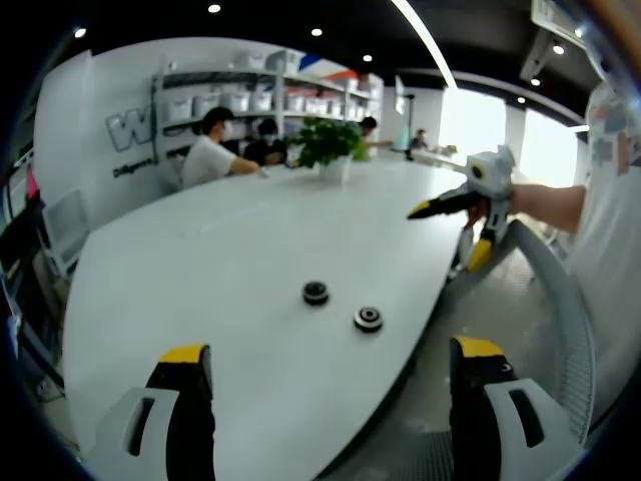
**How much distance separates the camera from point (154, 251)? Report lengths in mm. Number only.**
440

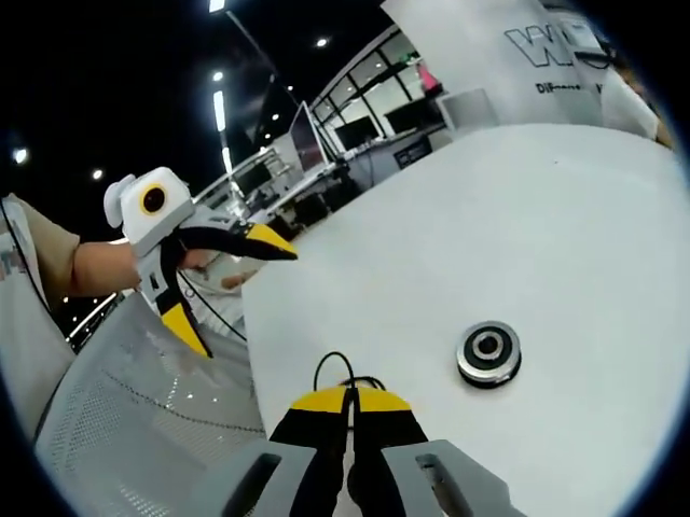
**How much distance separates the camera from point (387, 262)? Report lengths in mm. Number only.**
281

